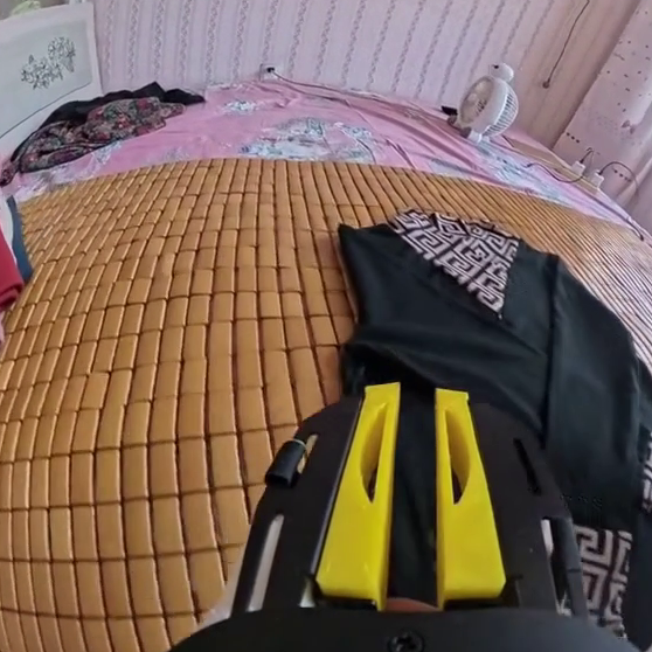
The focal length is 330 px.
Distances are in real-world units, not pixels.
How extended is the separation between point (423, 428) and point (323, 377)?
11.4 cm

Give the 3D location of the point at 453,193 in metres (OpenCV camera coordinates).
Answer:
(0.285, -0.328, 0.727)

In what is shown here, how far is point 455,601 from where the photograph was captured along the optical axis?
47mm

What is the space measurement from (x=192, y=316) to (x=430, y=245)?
1.204 feet

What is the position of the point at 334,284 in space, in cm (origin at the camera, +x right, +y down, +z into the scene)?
(1.0, -5.5, 44.3)

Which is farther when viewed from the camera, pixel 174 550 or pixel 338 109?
pixel 338 109

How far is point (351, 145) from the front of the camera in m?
0.868

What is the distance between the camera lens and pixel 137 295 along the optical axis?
404 millimetres

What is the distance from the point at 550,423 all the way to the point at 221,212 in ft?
1.901

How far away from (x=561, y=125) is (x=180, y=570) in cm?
291.6

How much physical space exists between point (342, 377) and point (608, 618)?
15.01 inches

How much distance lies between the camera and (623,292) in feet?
1.876

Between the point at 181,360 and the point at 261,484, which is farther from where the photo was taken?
the point at 181,360

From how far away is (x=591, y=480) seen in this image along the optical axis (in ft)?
0.840

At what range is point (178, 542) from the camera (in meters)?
0.219

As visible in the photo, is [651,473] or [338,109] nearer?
[651,473]

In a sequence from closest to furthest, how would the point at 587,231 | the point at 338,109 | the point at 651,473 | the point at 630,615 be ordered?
the point at 630,615
the point at 651,473
the point at 587,231
the point at 338,109

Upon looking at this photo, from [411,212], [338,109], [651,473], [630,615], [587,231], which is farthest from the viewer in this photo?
[338,109]

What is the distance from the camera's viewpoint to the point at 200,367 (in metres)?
0.335

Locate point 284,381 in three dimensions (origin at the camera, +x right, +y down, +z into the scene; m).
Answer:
(-0.042, 0.054, 0.331)

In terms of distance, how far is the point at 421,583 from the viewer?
0.198 meters

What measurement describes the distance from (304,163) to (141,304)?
50.6 centimetres

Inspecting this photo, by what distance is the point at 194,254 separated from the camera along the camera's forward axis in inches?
18.13
